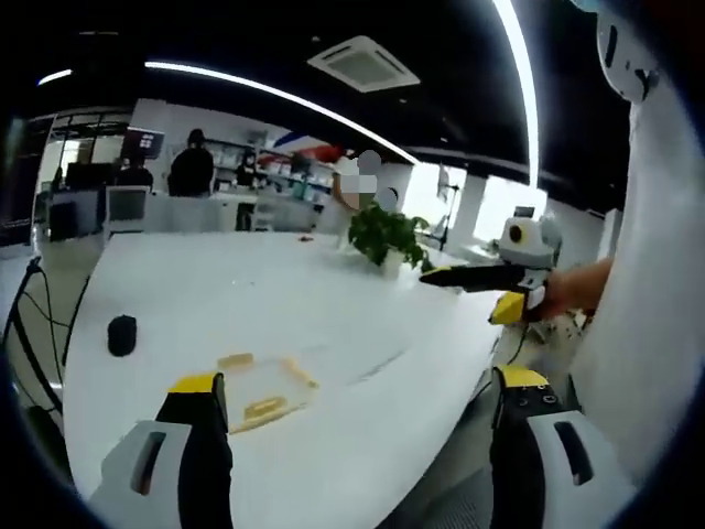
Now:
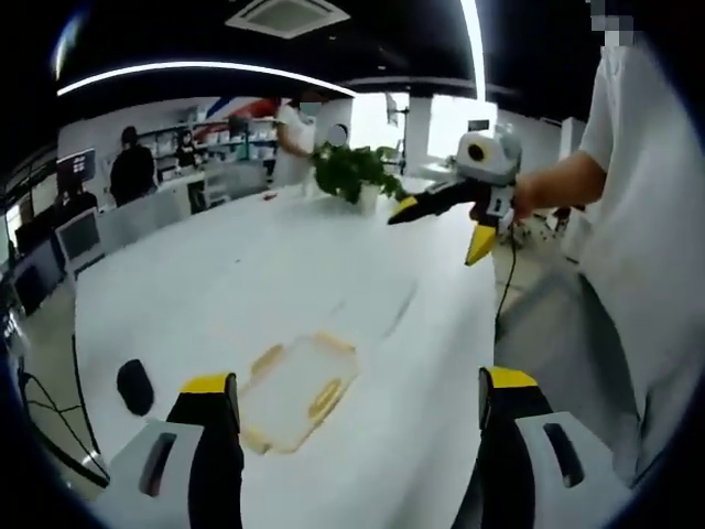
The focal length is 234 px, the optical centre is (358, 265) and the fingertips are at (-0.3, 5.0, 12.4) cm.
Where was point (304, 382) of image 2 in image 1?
[257, 392]
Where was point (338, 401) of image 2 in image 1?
[279, 418]
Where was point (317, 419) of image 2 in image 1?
[252, 422]
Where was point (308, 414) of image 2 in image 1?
[244, 413]
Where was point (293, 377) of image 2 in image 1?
[250, 384]
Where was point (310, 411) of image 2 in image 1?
[246, 411]
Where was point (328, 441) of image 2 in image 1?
[255, 445]
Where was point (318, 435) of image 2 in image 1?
[247, 436]
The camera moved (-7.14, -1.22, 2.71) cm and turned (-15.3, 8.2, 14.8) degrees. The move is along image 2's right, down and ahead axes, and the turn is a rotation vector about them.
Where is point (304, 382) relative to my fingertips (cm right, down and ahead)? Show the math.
Same point in image 1: (257, 392)
Lens distortion: too large to triangulate
Depth by eye ≈ 27.5 cm
Right of the camera ≈ -7.1 cm
Down from the camera ≈ 15.5 cm
Offset = (right, down, depth) - fingertips = (-7.1, 15.5, 27.5) - (-0.3, 5.0, 12.4) = (-6.8, 10.5, 15.1) cm
Between the fingers? no
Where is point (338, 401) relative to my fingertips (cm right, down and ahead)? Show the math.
Same point in image 1: (279, 418)
Lens distortion: too large to triangulate
Depth by eye ≈ 25.5 cm
Right of the camera ≈ -2.4 cm
Down from the camera ≈ 17.0 cm
Offset = (right, down, depth) - fingertips = (-2.4, 17.0, 25.5) - (-0.3, 5.0, 12.4) = (-2.1, 12.0, 13.1) cm
Between the fingers? no
